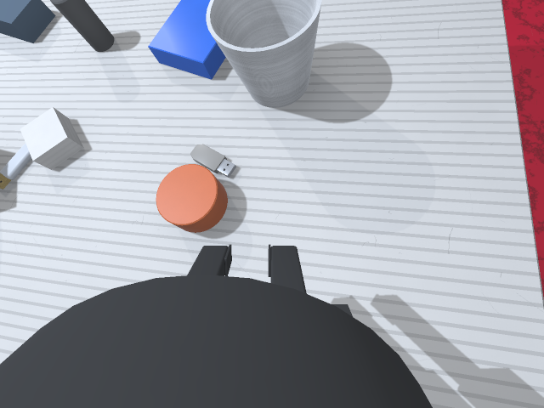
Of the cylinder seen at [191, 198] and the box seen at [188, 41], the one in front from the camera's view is the cylinder.
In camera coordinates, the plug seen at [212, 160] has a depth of 0.254 metres.
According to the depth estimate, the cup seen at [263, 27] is 0.257 metres from the camera.
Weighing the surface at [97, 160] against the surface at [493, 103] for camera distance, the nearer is the surface at [493, 103].
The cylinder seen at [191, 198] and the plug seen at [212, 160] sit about 0.046 metres from each other.
